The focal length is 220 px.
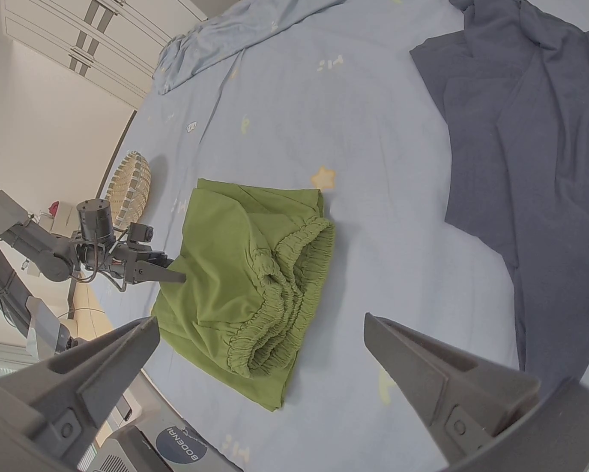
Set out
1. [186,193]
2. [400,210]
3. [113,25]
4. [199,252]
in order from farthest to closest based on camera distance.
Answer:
1. [113,25]
2. [186,193]
3. [199,252]
4. [400,210]

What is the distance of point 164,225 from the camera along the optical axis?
455 mm

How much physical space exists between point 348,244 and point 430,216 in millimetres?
93

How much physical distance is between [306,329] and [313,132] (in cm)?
26.7

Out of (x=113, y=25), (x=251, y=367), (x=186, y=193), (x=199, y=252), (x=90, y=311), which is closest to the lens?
(x=251, y=367)

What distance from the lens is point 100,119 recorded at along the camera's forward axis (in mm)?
1911

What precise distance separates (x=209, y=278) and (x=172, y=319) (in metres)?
0.091

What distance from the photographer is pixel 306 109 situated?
33.4 centimetres

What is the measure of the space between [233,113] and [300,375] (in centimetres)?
49.7

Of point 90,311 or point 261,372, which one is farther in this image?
point 90,311

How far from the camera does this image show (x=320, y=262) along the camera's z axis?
0.243m

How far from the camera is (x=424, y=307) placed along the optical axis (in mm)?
202

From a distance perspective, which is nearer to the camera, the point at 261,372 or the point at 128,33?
the point at 261,372

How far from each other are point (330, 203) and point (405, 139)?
0.404 ft

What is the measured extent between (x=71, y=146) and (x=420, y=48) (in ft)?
11.314

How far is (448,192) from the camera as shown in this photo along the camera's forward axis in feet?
0.701

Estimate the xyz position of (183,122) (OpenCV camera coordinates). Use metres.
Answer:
(-0.326, -0.340, 0.557)

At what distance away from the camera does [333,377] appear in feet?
0.734

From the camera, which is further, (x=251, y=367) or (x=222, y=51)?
(x=222, y=51)

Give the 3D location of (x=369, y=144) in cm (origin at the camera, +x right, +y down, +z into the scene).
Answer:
(9.9, -11.5, 26.9)

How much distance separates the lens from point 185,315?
25.5 cm

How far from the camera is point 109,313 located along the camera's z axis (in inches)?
20.12

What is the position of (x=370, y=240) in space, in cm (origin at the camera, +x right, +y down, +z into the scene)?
(8.4, 0.6, 24.4)
